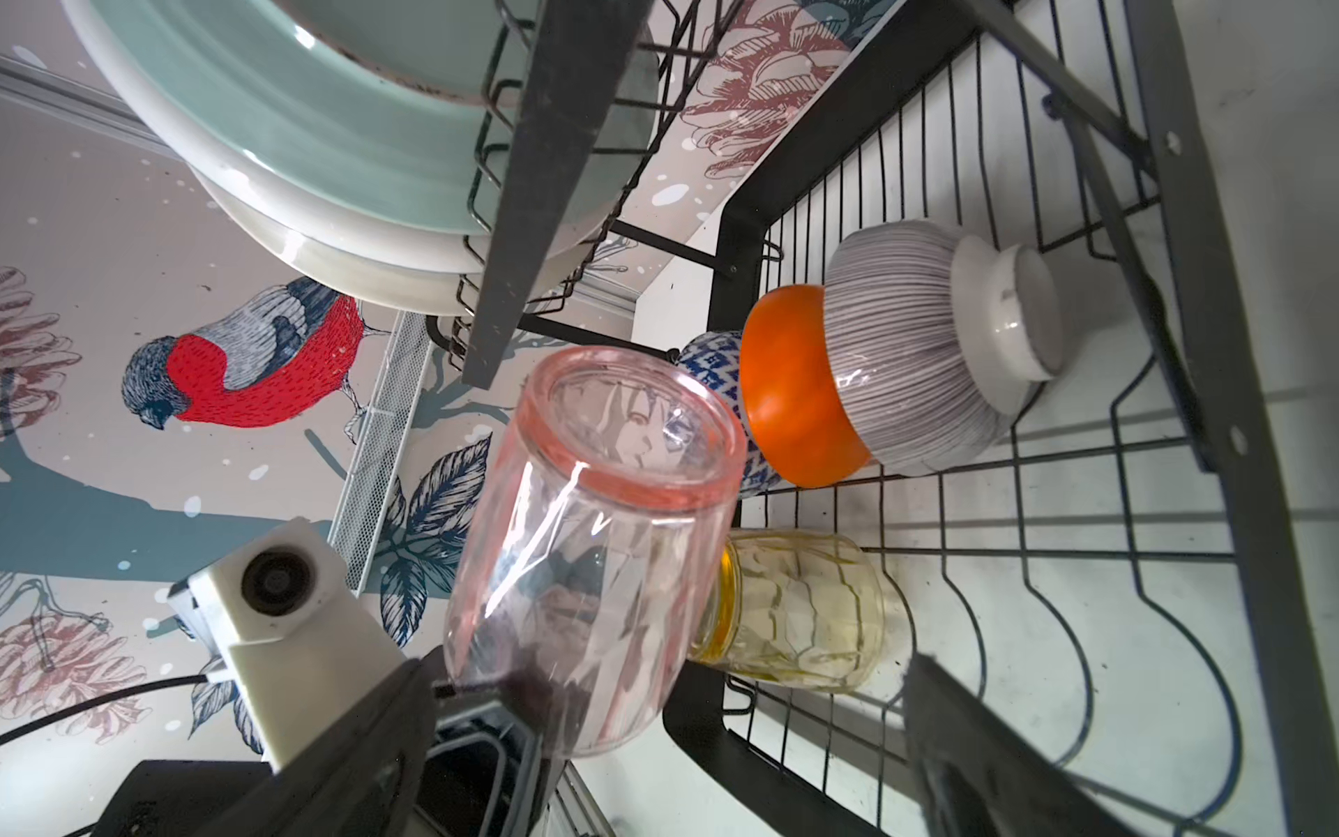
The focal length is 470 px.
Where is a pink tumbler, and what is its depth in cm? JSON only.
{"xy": [611, 489], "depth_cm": 10.2}
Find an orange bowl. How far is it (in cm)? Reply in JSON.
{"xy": [811, 446], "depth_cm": 23.9}
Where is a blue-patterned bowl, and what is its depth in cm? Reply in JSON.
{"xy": [708, 358], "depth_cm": 30.5}
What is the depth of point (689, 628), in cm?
12.8
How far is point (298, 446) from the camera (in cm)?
66.7
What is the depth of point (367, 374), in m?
0.72
